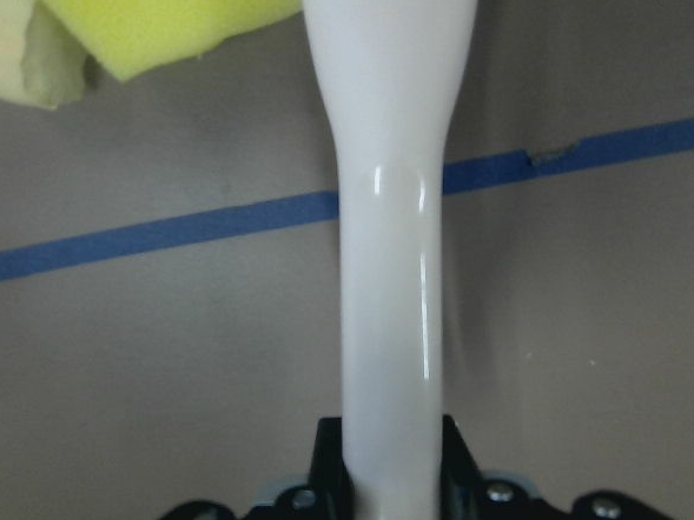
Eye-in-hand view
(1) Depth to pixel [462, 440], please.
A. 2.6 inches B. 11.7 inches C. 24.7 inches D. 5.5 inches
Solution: D
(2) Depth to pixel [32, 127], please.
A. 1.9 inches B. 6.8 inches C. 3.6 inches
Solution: B
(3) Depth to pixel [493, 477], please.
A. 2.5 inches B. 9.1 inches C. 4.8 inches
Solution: C
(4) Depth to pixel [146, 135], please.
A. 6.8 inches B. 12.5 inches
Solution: A
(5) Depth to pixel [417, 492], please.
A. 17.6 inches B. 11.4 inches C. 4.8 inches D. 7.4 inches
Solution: C
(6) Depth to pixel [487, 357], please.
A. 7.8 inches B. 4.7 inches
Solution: A
